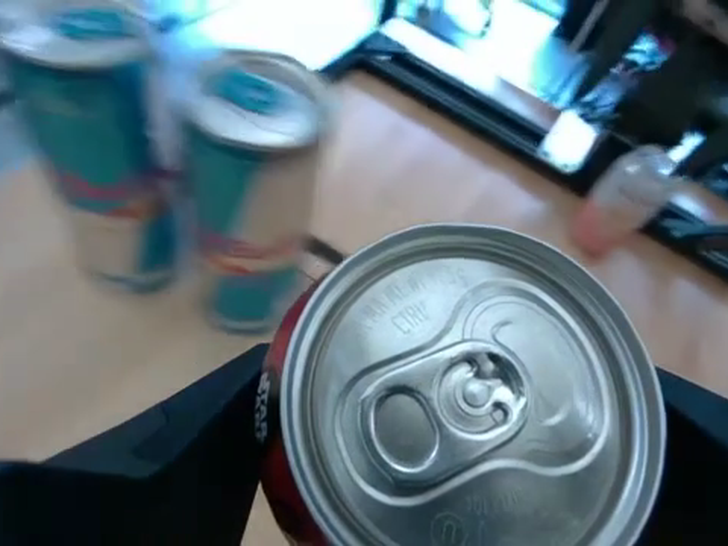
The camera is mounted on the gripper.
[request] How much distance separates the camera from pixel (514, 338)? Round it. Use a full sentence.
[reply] The camera is separated from pixel (514, 338) by 8cm.
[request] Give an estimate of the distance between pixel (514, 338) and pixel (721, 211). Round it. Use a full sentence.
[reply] The direct distance between pixel (514, 338) and pixel (721, 211) works out to 78cm.
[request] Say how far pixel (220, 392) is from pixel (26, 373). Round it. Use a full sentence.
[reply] Measured point to point, pixel (220, 392) and pixel (26, 373) are 20cm apart.
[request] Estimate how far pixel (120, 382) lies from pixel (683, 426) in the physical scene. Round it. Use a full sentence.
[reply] The distance separating pixel (683, 426) and pixel (120, 382) is roughly 23cm.
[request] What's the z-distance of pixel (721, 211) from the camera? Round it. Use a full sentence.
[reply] The distance from the camera to pixel (721, 211) is 68cm.
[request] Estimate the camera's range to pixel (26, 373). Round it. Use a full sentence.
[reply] Pixel (26, 373) is at a depth of 23cm.
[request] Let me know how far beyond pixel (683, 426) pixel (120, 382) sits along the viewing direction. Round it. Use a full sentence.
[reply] The front-to-back separation from pixel (683, 426) back to pixel (120, 382) is 16cm.
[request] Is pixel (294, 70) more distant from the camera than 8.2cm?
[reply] Yes.
